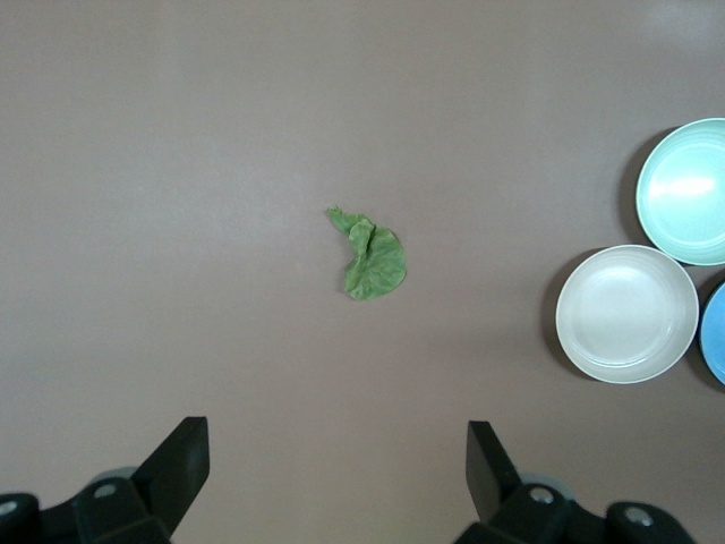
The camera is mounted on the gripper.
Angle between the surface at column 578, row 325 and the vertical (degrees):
82 deg
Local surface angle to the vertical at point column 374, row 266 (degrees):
89 deg
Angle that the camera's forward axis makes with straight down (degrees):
5 deg
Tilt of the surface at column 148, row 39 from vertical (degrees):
90 deg
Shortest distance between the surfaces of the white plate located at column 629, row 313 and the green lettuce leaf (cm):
21.6 centimeters
